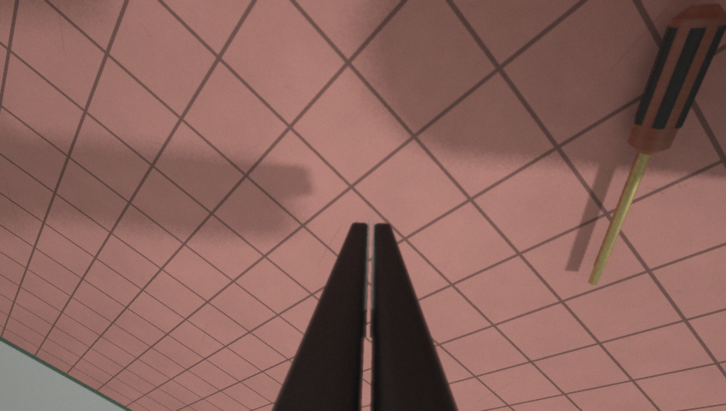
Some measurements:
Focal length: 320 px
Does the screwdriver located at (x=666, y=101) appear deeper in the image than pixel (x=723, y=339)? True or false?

false

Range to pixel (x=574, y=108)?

Roughly 11.3 cm.

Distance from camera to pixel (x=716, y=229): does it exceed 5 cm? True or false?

true

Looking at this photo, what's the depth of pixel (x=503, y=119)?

I'd say 12.0 cm.

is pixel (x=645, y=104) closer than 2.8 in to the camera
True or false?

false

